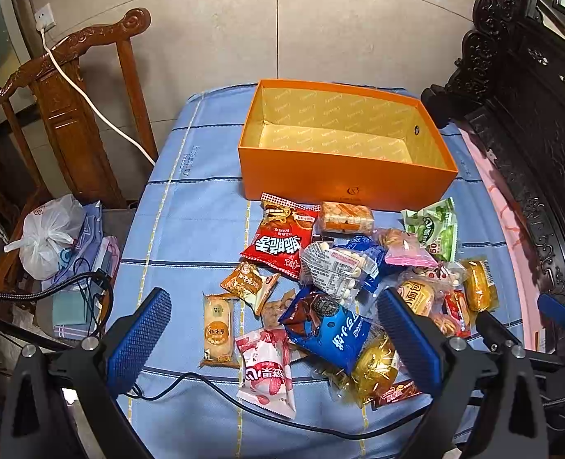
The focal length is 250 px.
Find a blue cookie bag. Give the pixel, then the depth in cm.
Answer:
(332, 329), 24.1 cm

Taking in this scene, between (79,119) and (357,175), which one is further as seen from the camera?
(79,119)

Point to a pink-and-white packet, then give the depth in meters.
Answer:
[266, 372], 0.248 meters

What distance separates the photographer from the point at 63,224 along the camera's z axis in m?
0.50

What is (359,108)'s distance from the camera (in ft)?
1.50

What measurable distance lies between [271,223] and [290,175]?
2.91 inches

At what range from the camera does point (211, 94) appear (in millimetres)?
573

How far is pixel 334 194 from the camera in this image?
0.38 m

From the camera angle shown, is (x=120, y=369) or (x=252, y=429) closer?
(x=120, y=369)

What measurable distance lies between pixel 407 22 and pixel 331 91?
30.1 cm

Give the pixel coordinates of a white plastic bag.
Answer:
(48,237)

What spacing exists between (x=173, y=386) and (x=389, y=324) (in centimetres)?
29.7

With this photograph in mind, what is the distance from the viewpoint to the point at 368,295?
1.097ft

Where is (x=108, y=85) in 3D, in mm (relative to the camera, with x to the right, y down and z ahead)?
(-506, -417, 512)

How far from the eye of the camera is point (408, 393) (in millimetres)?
248

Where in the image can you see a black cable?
[233,402]

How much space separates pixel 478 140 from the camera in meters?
0.47

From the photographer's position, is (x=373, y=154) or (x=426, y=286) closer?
(x=426, y=286)

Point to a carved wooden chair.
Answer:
[71, 114]

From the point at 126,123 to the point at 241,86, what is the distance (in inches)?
15.90

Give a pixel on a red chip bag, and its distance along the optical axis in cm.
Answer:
(279,243), 34.3 cm

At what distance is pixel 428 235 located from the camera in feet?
1.07

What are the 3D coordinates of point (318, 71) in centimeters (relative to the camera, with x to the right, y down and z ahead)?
(9.4, -39.6, 53.9)
